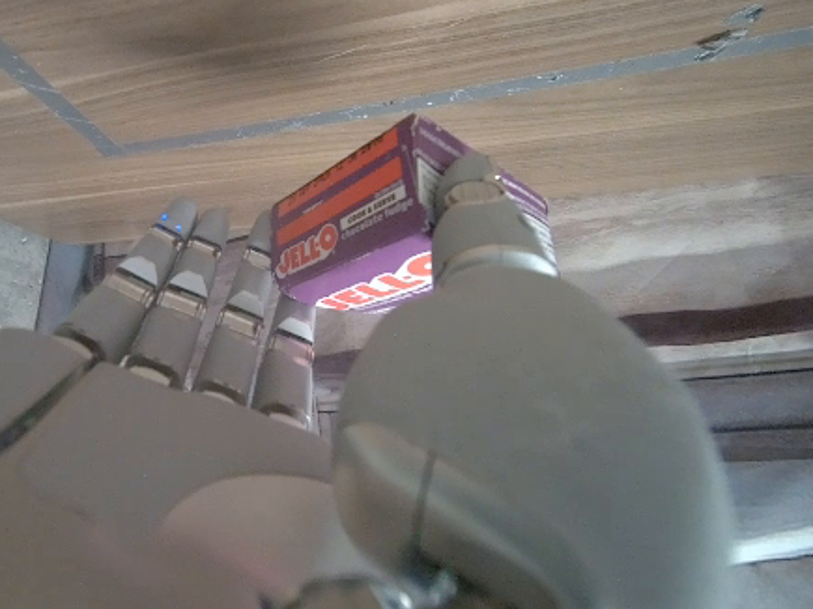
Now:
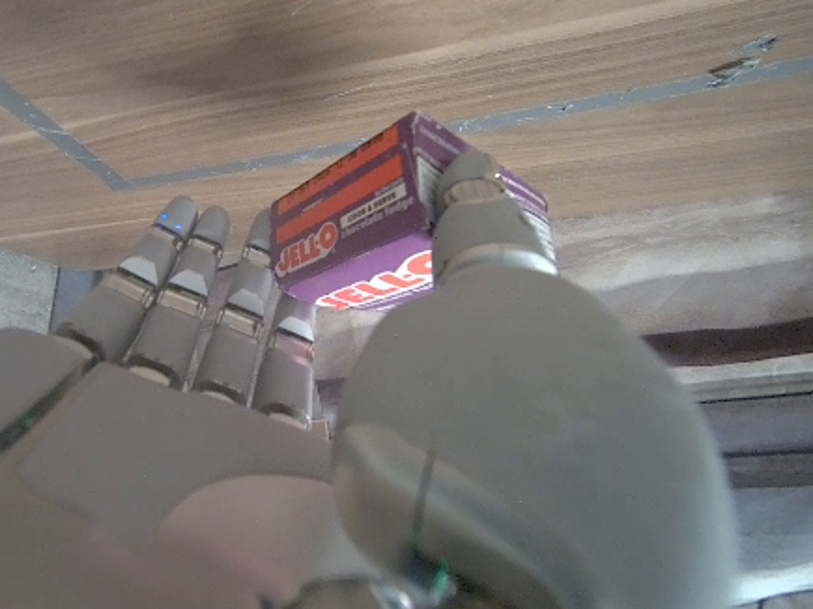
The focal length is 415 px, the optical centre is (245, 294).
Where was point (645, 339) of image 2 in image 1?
[626, 319]
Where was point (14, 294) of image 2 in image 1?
[4, 264]
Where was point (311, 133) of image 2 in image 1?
[302, 99]
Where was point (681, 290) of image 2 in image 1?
[664, 271]
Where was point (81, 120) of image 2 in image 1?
[71, 77]
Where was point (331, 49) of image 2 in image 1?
[323, 6]
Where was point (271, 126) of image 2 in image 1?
[263, 89]
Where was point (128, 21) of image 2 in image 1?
out of view
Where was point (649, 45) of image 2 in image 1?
[638, 12]
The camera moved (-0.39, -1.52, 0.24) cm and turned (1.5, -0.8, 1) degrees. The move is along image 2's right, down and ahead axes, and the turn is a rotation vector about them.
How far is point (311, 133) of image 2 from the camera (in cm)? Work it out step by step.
Same point in image 1: (302, 99)
Lens distortion: small, but non-square pixels can throw off triangulation
Estimated depth: about 29.5 cm
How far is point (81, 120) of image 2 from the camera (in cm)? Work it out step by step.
Same point in image 1: (71, 77)
Lens distortion: small, but non-square pixels can throw off triangulation
Estimated depth: about 26.8 cm
